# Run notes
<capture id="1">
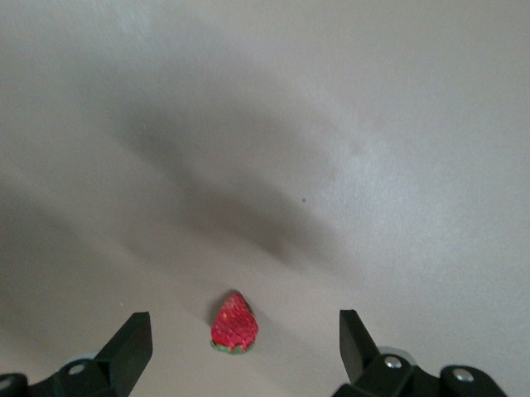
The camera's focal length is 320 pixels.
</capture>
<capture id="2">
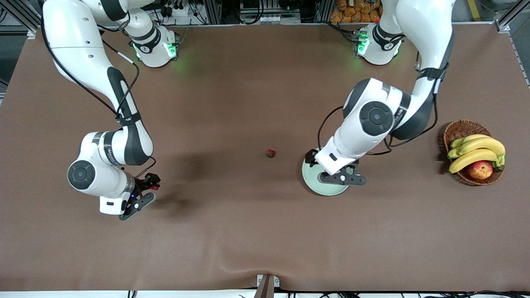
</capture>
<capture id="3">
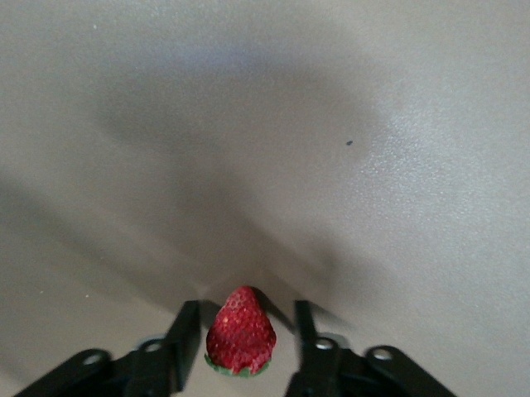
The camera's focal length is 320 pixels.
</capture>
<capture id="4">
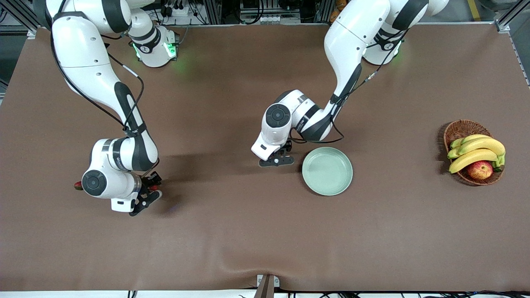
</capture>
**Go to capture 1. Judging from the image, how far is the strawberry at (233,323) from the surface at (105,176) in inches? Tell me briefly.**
Around 5.1 in, point to point.

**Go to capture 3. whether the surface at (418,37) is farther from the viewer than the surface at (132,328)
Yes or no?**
no

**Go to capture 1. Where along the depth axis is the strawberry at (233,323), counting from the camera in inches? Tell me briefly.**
About 8.1 in.

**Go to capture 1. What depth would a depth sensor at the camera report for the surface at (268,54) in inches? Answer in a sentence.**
I'd say 7.6 in.

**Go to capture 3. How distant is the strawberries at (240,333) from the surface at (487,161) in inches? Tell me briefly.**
About 4.7 in.

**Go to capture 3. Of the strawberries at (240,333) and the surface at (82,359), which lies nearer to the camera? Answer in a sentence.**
The surface at (82,359) is closer to the camera.

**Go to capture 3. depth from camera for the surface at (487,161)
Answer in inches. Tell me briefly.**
Close to 4.9 in.

